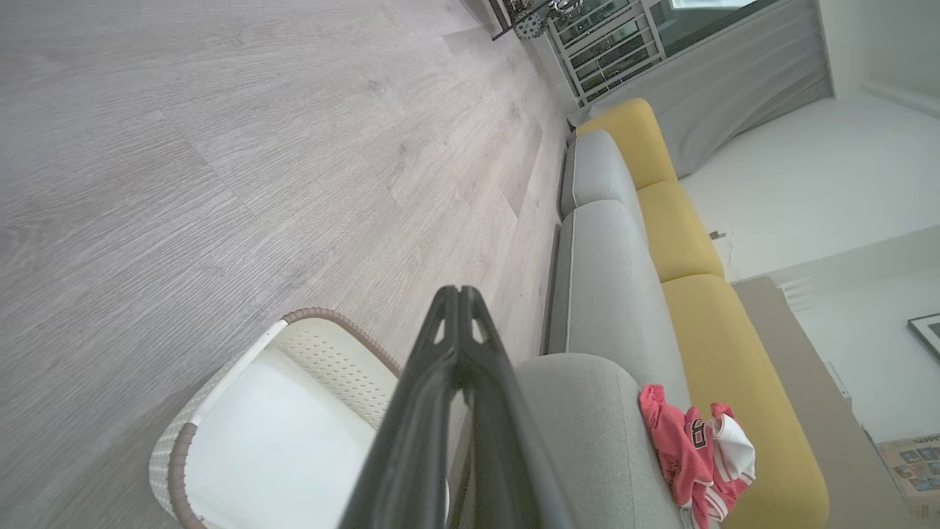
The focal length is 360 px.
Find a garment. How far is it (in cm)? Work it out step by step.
Location: (706, 449)
Edge pixels: (660, 463), (742, 428)
Apparent size = sqrt((742 - 660)^2 + (463 - 428)^2) = 89 px
Real size: about 14.1 cm
Distance from the camera = focal length * real size / apparent size = 360 * 14.1 / 89 = 57.0 cm
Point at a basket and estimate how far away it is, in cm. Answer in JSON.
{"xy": [259, 454], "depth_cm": 38.9}
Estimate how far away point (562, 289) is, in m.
1.406
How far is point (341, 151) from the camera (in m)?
0.745
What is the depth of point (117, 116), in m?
0.429
